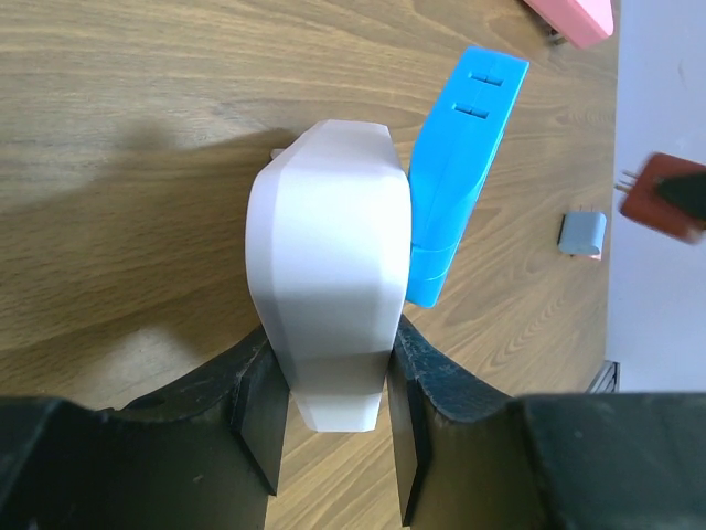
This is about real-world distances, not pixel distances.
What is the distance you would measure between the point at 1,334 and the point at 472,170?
138 mm

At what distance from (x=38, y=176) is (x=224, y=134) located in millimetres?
67

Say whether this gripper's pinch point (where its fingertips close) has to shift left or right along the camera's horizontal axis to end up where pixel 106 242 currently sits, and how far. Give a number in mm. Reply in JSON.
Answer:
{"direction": "left", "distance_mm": 77}

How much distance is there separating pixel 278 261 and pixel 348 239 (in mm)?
14

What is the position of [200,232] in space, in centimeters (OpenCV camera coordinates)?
(-6.1, -1.5, 16.8)

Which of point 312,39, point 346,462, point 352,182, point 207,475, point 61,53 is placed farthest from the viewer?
point 346,462

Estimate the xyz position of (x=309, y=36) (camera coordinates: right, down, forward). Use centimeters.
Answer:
(-2.2, -10.9, 19.9)

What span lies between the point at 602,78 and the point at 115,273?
65.7 centimetres

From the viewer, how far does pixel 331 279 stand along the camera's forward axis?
3.48 inches

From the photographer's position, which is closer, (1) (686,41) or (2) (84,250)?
(2) (84,250)

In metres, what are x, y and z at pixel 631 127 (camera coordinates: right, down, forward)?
(0.429, -0.224, 0.666)

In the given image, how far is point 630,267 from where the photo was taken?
2.330 feet

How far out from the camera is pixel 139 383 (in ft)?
0.509

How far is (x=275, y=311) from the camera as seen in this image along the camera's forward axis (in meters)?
0.095

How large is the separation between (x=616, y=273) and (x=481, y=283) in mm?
500

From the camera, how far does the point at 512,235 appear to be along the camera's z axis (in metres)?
0.394

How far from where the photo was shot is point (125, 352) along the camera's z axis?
0.150 metres

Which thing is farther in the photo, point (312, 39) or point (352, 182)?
point (312, 39)

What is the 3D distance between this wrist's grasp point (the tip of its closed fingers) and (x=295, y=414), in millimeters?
88

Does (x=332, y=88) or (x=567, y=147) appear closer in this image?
(x=332, y=88)

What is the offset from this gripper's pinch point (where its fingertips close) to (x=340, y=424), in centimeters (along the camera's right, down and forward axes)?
(0.0, 3.8, 0.2)

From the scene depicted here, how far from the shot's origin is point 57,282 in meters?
0.133

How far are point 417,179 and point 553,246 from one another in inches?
17.36

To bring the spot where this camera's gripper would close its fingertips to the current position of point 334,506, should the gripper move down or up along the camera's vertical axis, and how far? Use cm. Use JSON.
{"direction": "down", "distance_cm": 11.7}

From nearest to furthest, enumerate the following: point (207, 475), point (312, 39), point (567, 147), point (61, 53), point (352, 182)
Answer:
point (207, 475)
point (352, 182)
point (61, 53)
point (312, 39)
point (567, 147)

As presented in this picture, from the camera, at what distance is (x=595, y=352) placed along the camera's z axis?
2.253 feet

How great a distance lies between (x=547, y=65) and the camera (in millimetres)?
424
